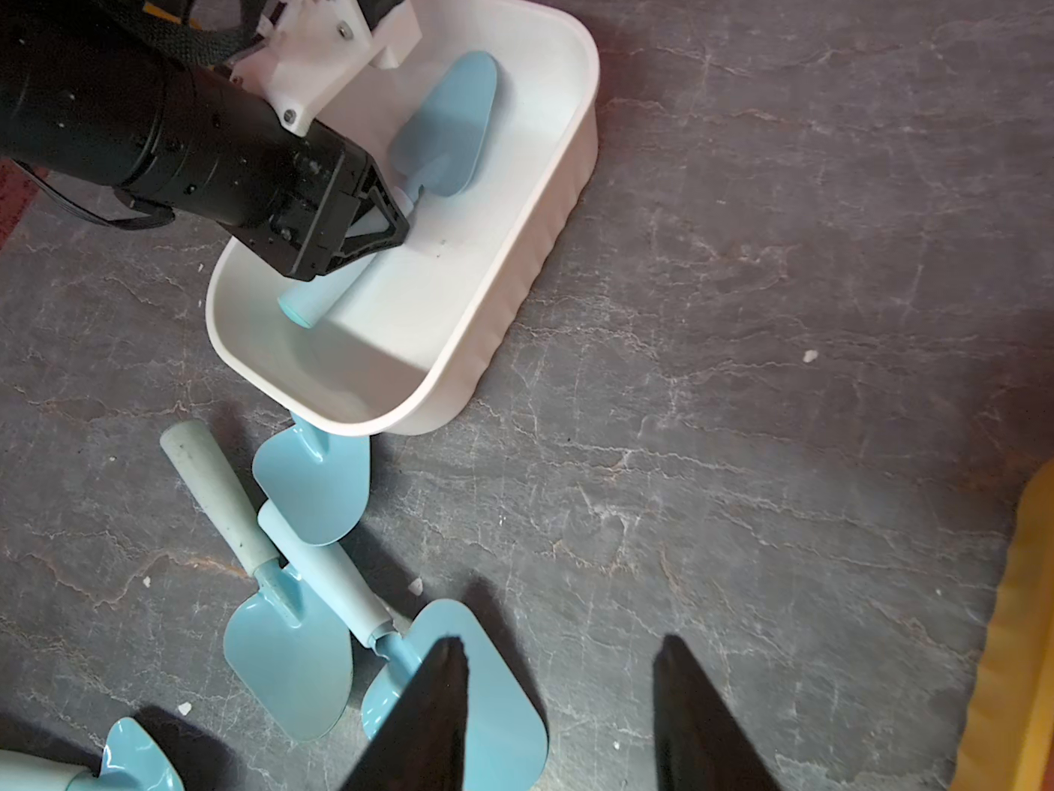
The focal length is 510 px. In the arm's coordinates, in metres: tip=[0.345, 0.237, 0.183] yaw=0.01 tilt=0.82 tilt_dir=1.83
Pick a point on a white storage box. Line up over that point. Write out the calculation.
White storage box: at (389, 363)
Spot straight below the gripper: (643, 604)
Gap right in the image ≈ -0.154 m
Gap up in the image ≈ 0.130 m
Image right, in the arm's axes = (cos(yaw), sin(yaw)) = (cos(0.01), sin(0.01)) = (1.000, 0.010)
Image up, in the arm's axes = (-sin(yaw), cos(yaw)) = (-0.010, 1.000)
Move = gap right * image right + gap up * image up = -0.154 * (1.000, 0.010) + 0.130 * (-0.010, 1.000) = (-0.155, 0.128) m
Target = tip + move = (0.345, 0.237) + (-0.155, 0.128) = (0.190, 0.365) m
Distance to move = sqrt((-0.155)^2 + 0.128^2) = 0.201 m
Already lined up (within 0.02 m)? 0.201 >= 0.02, so no
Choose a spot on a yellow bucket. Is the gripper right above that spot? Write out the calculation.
Yellow bucket: at (1024, 676)
Spot straight below the gripper: (643, 604)
Gap right in the image ≈ 0.129 m
Gap up in the image ≈ -0.014 m
Image right, in the arm's axes = (cos(yaw), sin(yaw)) = (cos(0.01), sin(0.01)) = (1.000, 0.010)
Image up, in the arm's axes = (-sin(yaw), cos(yaw)) = (-0.010, 1.000)
Move = gap right * image right + gap up * image up = 0.129 * (1.000, 0.010) + (-0.014) * (-0.010, 1.000) = (0.129, -0.013) m
Target = tip + move = (0.345, 0.237) + (0.129, -0.013) = (0.474, 0.224) m
Distance to move = sqrt(0.129^2 + (-0.013)^2) = 0.130 m
Lined up (within 0.02 m)? 0.130 >= 0.02, so no
